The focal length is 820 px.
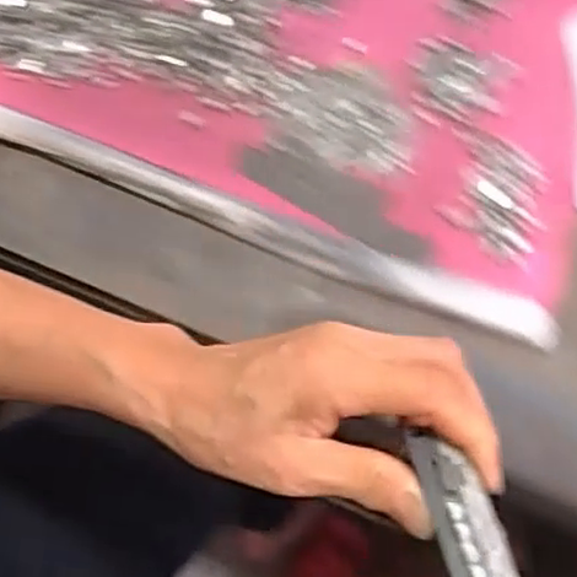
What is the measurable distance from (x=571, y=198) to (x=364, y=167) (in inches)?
4.71

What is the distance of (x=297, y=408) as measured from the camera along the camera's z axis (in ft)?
1.069

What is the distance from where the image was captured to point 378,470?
32.7 cm

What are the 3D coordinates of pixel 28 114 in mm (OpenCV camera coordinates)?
(-156, -104, 476)

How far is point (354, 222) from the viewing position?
1.515 ft

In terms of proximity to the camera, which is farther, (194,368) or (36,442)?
(36,442)

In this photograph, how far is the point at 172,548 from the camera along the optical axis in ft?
1.954

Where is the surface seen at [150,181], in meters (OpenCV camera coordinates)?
(-0.080, -0.062, 0.465)

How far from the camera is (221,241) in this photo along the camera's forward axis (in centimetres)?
46.0

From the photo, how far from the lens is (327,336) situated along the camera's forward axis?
34.2cm

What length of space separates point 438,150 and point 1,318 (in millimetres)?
262

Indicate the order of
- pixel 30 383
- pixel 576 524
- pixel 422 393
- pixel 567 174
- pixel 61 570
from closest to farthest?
pixel 422 393 < pixel 30 383 < pixel 576 524 < pixel 567 174 < pixel 61 570

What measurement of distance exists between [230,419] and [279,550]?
78.3 centimetres

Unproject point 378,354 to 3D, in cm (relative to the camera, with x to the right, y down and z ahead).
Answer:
(3.5, 2.5, 33.8)

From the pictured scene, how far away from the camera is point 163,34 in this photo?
0.499 m

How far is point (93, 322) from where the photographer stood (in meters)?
0.376

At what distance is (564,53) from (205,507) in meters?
0.385

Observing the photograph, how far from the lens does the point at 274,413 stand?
32.6 cm

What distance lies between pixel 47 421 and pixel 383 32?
0.368m

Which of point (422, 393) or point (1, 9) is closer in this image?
point (422, 393)

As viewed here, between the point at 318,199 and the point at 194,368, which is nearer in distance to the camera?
the point at 194,368

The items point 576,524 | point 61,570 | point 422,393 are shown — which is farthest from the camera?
point 61,570

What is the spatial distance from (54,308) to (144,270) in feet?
0.268
